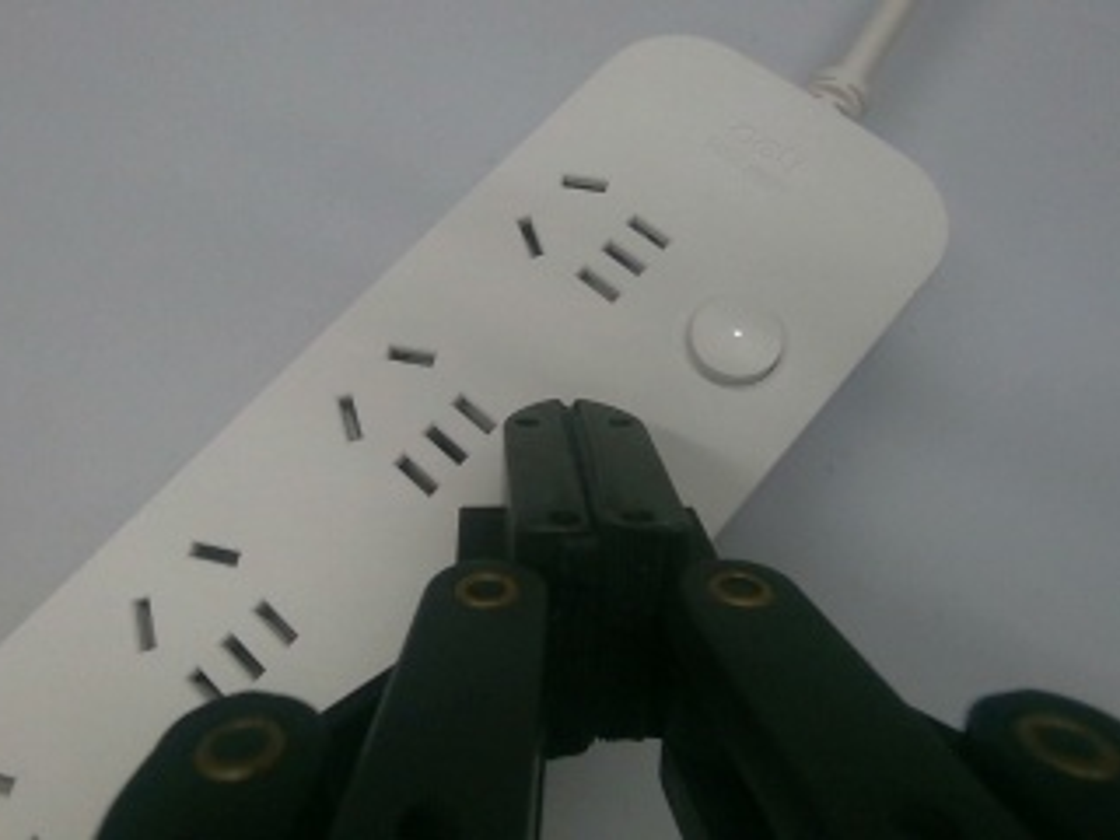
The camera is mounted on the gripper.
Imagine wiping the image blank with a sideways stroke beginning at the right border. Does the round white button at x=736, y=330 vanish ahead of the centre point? Yes.
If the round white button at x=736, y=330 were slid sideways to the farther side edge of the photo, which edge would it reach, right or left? Left.
